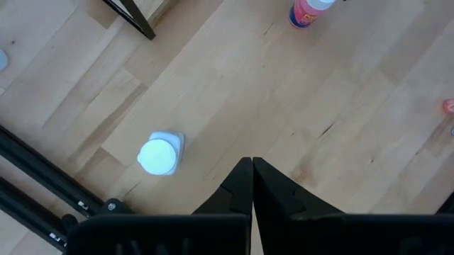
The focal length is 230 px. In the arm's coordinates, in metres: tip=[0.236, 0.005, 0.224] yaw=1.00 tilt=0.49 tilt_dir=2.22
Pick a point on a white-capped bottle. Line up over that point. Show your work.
White-capped bottle: at (159, 155)
Going straight down, the gripper lands at: (208, 160)
Offset right in the picture: about -0.059 m
Offset up in the picture: about 0.009 m
Picture right, in the arm's axes = (cos(yaw), sin(yaw)) = (cos(1.00), sin(1.00)) = (0.540, 0.841)
Picture up, in the arm's axes = (-sin(yaw), cos(yaw)) = (-0.841, 0.540)
Move = offset right * picture right + offset up * picture up = -0.059 * (0.540, 0.841) + 0.009 * (-0.841, 0.540) = (-0.039, -0.045) m
Goal = tip + move = (0.236, 0.005) + (-0.039, -0.045) = (0.197, -0.040) m
Length of the move = sqrt((-0.039)^2 + (-0.045)^2) = 0.060 m
Lined up before the move (within 0.02 m)? 0.060 >= 0.02, so no
